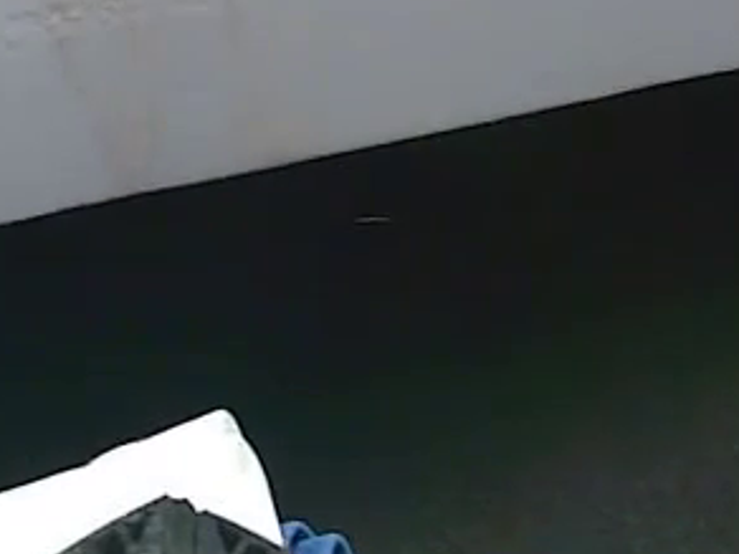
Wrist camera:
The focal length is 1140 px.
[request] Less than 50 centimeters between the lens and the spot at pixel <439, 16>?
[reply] Yep
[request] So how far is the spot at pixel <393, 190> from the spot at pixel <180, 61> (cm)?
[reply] ~6.6 centimeters
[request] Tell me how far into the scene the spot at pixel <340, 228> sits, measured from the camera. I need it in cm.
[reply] ~29.4 centimeters
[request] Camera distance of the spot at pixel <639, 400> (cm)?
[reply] ~26.8 centimeters
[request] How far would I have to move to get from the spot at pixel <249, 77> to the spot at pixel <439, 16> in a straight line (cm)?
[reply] ~5.3 centimeters
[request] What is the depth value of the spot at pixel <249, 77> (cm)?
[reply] ~29.3 centimeters
